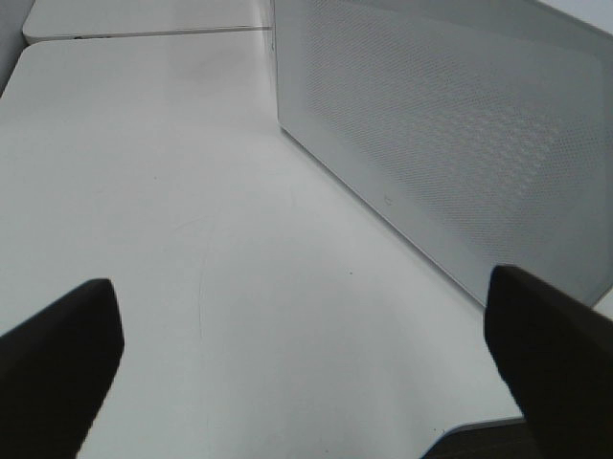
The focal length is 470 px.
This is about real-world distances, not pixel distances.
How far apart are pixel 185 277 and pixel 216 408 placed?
0.402 feet

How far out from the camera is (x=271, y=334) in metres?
0.393

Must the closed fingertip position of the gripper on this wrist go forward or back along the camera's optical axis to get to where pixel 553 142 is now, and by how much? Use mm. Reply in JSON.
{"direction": "forward", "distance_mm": 157}

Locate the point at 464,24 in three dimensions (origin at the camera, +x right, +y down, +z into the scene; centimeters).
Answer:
(9.7, -11.3, 29.1)

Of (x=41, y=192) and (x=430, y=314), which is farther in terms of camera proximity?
(x=41, y=192)

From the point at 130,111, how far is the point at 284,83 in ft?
0.701

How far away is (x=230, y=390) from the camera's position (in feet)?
1.191

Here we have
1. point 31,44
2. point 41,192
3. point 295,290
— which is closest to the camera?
point 295,290

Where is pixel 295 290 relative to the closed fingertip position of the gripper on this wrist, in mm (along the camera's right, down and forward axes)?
(-8, 41, 299)

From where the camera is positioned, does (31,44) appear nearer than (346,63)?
No

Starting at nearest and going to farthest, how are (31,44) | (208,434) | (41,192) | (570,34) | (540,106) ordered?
(570,34) < (540,106) < (208,434) < (41,192) < (31,44)

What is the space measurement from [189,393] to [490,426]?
0.225 meters

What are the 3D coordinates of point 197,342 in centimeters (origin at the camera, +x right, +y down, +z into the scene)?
(-8.7, 11.0, 38.8)

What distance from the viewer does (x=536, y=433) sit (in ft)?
0.338

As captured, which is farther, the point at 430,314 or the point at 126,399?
the point at 430,314

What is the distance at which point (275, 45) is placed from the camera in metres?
0.480

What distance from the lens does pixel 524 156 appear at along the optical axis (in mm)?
298

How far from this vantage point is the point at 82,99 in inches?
23.82

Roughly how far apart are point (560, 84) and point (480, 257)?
0.158m

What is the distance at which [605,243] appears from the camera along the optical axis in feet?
0.917

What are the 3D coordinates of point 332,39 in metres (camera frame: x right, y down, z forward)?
(0.024, -0.143, 0.400)

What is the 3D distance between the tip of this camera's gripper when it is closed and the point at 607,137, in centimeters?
21.7

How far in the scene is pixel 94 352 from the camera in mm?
107

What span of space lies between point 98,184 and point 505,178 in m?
0.402

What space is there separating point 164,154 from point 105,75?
0.623 ft

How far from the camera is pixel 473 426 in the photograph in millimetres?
347

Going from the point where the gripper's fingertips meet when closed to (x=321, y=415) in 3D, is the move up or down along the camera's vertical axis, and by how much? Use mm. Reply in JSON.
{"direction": "down", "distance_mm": 121}
